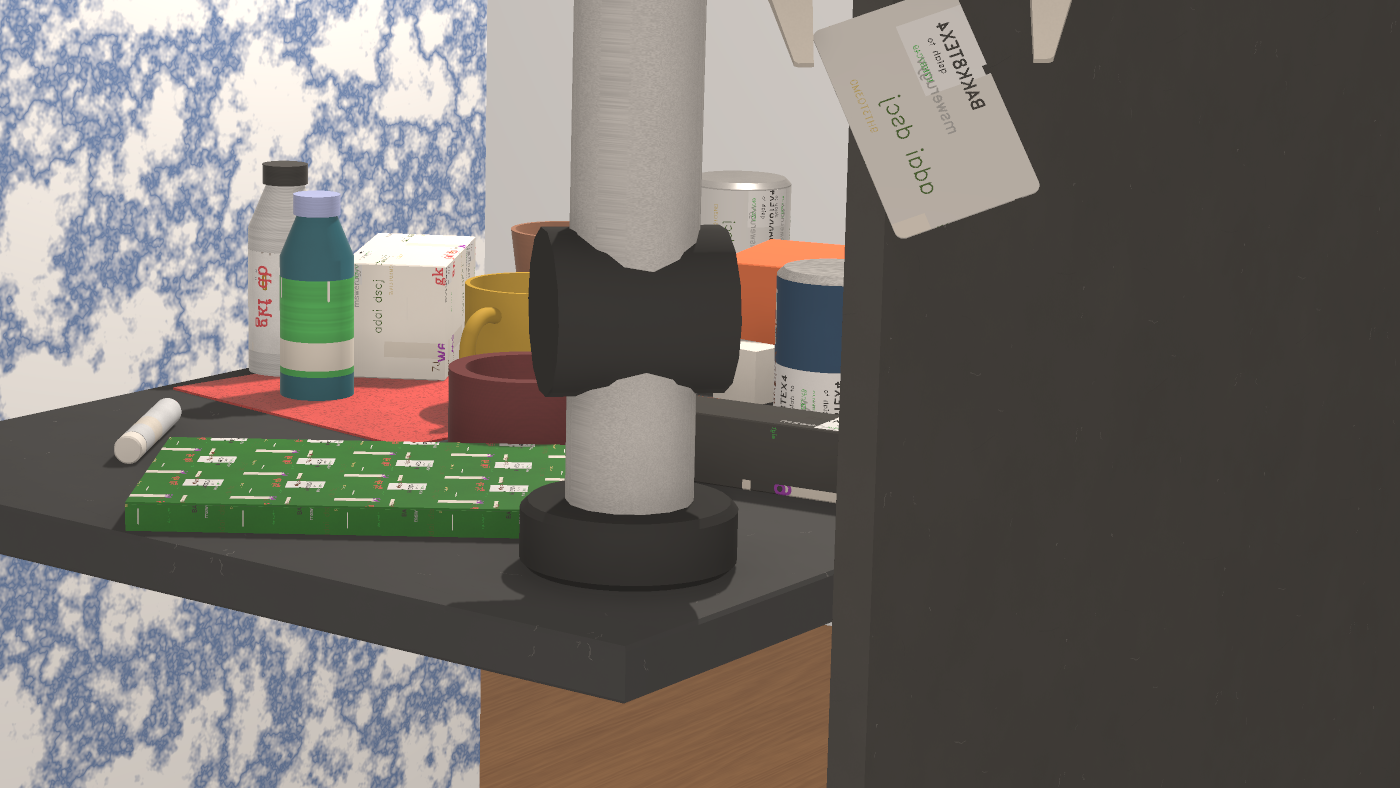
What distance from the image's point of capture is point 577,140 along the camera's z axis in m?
1.586

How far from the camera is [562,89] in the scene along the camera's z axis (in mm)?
4814

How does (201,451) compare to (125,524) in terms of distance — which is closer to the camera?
(125,524)

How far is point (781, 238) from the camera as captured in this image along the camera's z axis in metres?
2.271

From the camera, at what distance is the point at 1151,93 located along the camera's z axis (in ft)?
5.104

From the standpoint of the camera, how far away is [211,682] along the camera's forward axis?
8.520 ft

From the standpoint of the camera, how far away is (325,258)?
200.2cm

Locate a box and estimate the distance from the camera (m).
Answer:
(410,304), 2.080 m

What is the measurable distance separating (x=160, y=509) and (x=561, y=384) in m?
0.249

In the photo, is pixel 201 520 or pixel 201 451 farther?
pixel 201 451

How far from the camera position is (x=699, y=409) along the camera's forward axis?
72.12 inches

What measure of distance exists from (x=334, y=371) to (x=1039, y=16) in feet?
3.182

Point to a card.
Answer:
(925,114)

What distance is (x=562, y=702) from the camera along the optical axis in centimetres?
437.6

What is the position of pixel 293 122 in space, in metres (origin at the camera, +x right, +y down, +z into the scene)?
(-0.333, -0.222, 2.585)

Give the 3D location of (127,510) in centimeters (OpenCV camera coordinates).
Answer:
(-30.6, 6.2, 168.9)

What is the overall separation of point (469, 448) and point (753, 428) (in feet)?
0.548

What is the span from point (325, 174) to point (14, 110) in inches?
13.86

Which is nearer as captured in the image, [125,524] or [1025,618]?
[1025,618]
